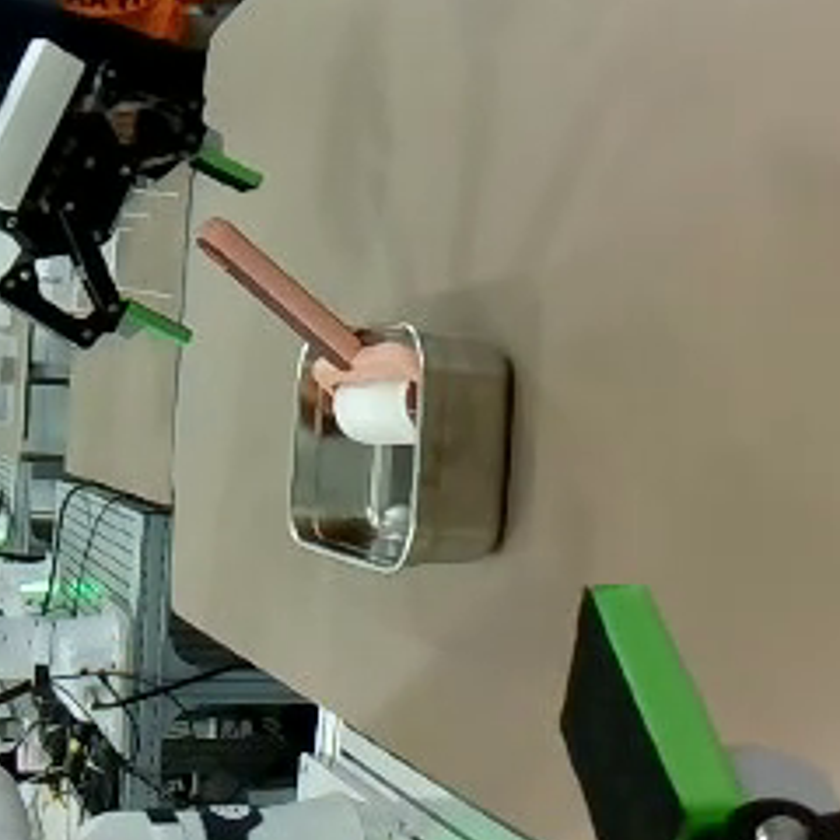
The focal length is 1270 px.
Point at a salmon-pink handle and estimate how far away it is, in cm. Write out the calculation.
Pixel: (257, 274)
Edge pixels: (204, 225), (351, 355)
Span in the image = √((351 − 204)² + (355 − 225)²) = 196 px
Physical span ≈ 10.5 cm
Distance from the camera = focal length × physical span ÷ span in the image = 1270 × 10.5 ÷ 196 = 68.0 cm
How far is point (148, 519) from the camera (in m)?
2.15
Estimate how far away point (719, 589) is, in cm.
45.9
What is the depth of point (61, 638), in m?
2.17
